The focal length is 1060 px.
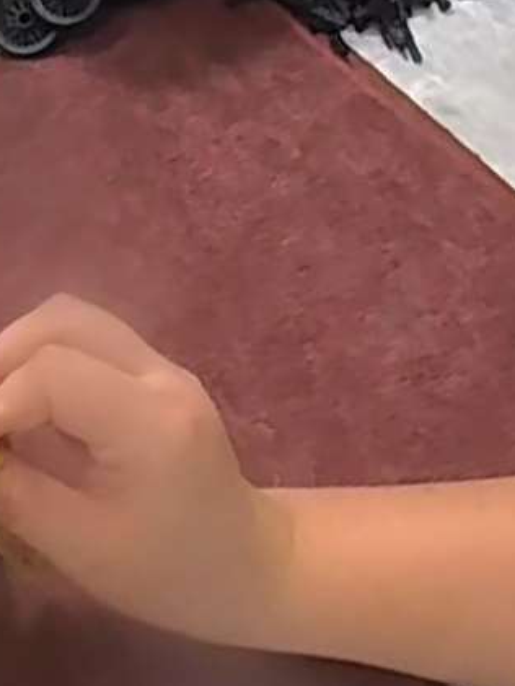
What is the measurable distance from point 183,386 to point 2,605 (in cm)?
13.0

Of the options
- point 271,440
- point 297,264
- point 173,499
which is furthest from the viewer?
point 297,264

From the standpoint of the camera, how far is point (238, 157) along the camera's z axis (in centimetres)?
51.1

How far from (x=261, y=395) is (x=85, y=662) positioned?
122mm

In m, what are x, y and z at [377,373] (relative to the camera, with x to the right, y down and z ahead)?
(0.050, 0.012, 0.470)

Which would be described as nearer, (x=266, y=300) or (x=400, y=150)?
(x=266, y=300)

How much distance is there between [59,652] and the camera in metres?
0.402

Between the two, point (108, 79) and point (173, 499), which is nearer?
point (173, 499)

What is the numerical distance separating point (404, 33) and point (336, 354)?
7.99 inches

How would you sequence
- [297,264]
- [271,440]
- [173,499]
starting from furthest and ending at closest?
1. [297,264]
2. [271,440]
3. [173,499]

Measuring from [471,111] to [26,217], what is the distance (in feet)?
0.783

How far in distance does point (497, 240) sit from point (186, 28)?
189 mm

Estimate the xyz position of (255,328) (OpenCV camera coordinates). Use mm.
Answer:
(-1, -7, 466)

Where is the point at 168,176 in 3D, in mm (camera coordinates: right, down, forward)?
(-41, -78, 499)

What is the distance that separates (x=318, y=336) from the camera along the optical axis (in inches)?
18.56

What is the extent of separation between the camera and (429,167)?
52.5 centimetres

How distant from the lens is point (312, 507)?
361 millimetres

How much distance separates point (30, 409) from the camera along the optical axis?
30.7 cm

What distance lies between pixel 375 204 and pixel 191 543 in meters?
0.235

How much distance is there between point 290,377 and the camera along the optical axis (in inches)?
18.05

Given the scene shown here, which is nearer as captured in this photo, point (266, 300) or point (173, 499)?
point (173, 499)

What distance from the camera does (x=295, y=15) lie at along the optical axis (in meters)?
0.557

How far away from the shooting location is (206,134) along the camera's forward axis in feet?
1.687
